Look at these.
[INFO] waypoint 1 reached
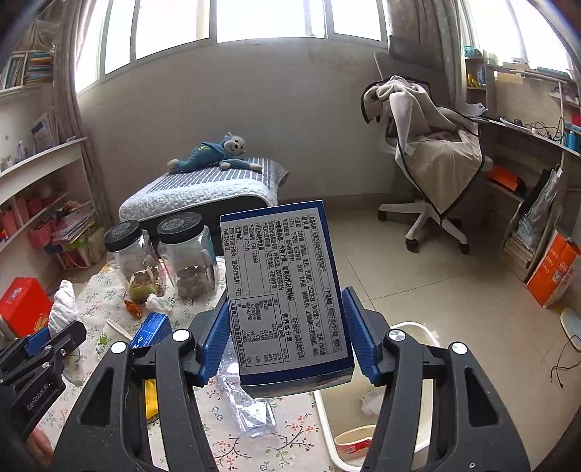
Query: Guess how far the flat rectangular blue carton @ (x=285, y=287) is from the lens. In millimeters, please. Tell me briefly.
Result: Close to 105 millimeters.
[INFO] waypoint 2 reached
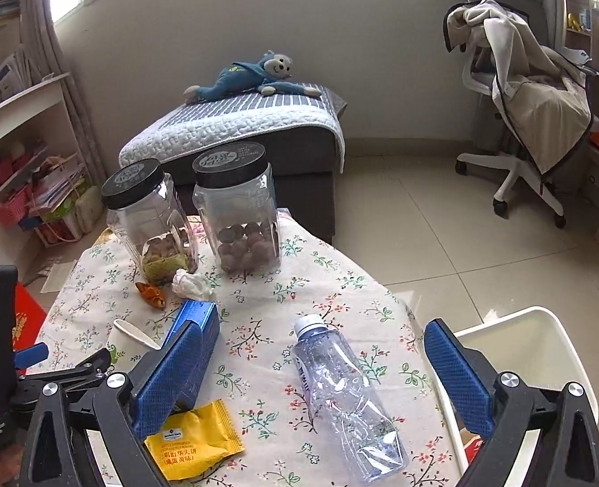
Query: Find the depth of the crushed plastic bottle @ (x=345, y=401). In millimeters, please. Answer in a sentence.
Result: The crushed plastic bottle @ (x=345, y=401) sits about 206 millimeters away.
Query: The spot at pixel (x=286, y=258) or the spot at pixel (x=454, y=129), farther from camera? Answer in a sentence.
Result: The spot at pixel (x=454, y=129) is the farther one.
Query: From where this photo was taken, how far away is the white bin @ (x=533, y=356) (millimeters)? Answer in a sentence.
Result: Its depth is about 278 millimeters.
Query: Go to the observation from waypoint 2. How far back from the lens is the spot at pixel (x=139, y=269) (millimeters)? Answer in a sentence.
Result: It's roughly 403 millimeters from the lens.
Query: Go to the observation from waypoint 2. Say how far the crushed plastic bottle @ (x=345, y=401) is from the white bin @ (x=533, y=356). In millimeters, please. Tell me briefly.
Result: Roughly 328 millimeters.
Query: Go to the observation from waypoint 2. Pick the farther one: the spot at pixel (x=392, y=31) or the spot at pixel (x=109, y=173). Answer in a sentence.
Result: The more distant is the spot at pixel (x=109, y=173).
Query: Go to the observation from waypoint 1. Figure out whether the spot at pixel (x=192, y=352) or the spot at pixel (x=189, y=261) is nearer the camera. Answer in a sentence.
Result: That's the spot at pixel (x=192, y=352).
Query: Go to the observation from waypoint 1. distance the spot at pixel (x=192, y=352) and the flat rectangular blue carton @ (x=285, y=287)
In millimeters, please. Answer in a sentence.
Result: It comes to 53 millimeters.
